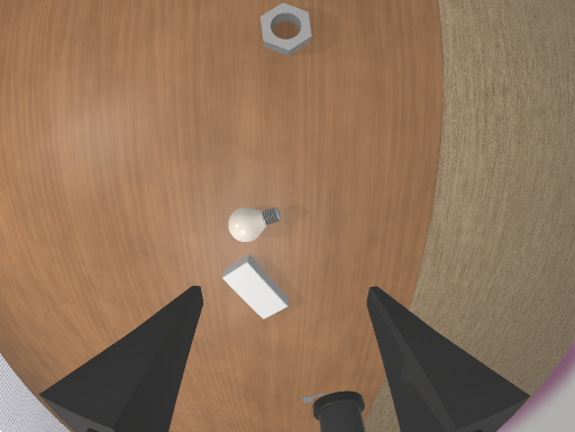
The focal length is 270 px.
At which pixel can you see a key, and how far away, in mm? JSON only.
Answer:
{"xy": [311, 397], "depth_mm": 361}

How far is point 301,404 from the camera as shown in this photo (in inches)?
14.71

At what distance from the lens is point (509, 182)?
1151 millimetres

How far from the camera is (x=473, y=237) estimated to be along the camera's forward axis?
1268 millimetres

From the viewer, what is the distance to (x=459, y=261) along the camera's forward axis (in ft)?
4.332

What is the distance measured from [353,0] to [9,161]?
46.0 cm

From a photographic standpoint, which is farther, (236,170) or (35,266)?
(35,266)

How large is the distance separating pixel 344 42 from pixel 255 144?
12.3 centimetres

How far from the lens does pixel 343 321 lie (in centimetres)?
30.2

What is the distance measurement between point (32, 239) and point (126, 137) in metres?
0.243

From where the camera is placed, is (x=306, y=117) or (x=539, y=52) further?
(x=539, y=52)

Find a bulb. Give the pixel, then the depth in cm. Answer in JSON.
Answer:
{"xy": [252, 222], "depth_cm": 22.4}

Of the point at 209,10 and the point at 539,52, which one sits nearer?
the point at 209,10

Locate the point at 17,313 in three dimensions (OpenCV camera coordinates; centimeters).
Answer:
(-56.0, 20.2, 31.8)

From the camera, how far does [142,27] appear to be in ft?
0.595

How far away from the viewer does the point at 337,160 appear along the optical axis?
0.234 metres

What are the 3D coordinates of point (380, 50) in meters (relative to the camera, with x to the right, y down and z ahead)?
(0.083, -0.149, 0.197)

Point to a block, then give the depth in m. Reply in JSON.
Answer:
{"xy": [255, 287], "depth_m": 0.259}

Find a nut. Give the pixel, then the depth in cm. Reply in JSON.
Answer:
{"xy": [285, 16], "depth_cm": 17.6}

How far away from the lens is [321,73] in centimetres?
20.6

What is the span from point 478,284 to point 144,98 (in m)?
1.913
